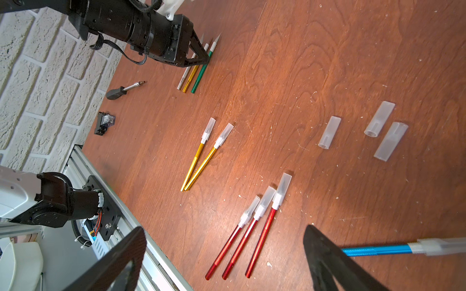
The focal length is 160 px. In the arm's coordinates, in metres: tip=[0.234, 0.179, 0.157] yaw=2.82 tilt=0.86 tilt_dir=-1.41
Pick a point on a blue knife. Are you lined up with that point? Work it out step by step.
Blue knife: at (378, 250)
Spot straight below the gripper: (278, 211)
Offset right in the picture ≈ 0.096 m
Offset up in the picture ≈ -0.029 m
Picture right, in the arm's axes = (cos(yaw), sin(yaw)) = (cos(2.82), sin(2.82)) = (-0.949, 0.316)
Picture up, in the arm's axes = (-sin(yaw), cos(yaw)) = (-0.316, -0.949)
Move = offset right * picture right + offset up * picture up = 0.096 * (-0.949, 0.316) + (-0.029) * (-0.316, -0.949) = (-0.082, 0.058) m
Goal = tip + move = (0.234, 0.179) + (-0.082, 0.058) = (0.152, 0.237) m
Length of the move = sqrt((-0.082)^2 + 0.058^2) = 0.100 m
Lined up (within 0.02 m)? 0.100 >= 0.02, so no
